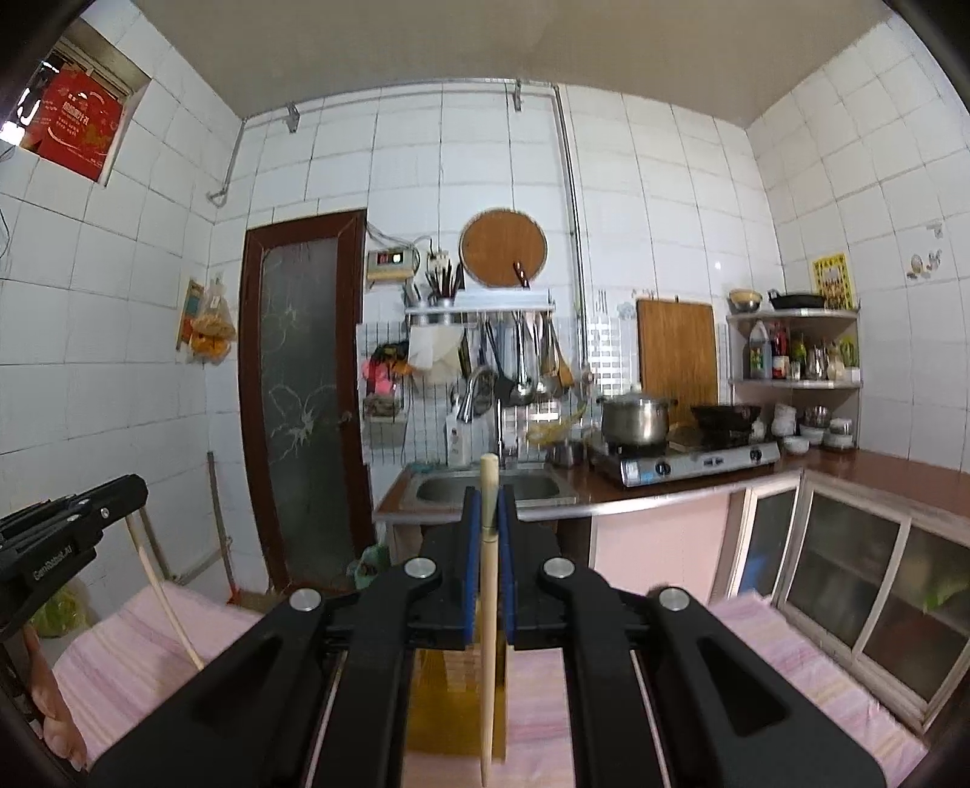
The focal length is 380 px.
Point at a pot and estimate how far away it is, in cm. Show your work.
Pixel: (635, 417)
Endpoints: (634, 445), (637, 391)
Size in pixels = sqrt((637 - 634)^2 + (445 - 391)^2) = 54 px
Real size: about 17.8 cm
Depth = focal length * real size / size in pixels = 380 * 17.8 / 54 = 125.3 cm
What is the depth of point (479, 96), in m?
1.46
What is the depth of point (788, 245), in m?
1.50
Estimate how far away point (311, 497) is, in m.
1.58
